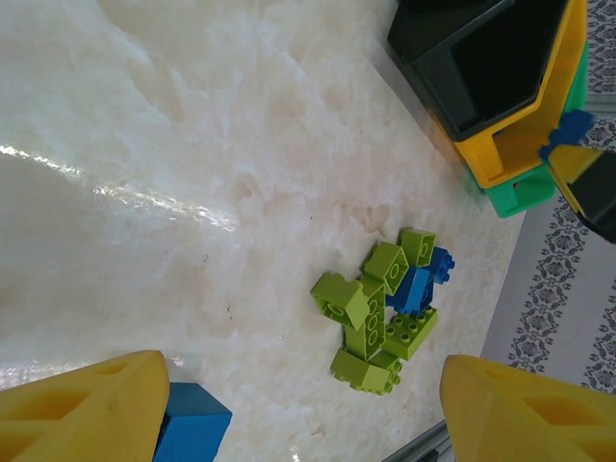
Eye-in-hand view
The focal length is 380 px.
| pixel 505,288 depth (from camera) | 84.1 cm |
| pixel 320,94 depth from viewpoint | 22.8 cm |
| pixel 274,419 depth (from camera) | 27.5 cm |
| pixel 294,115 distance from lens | 21.6 cm |
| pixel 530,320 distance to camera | 79.9 cm |
